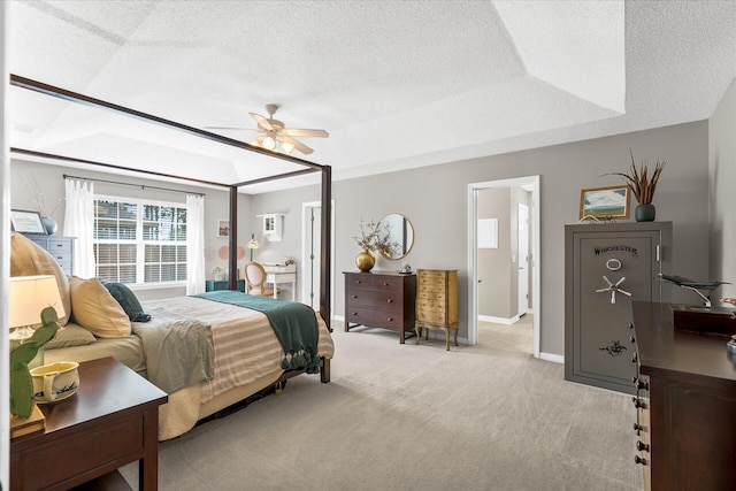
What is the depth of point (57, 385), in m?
1.305
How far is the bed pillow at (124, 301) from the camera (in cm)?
249.2
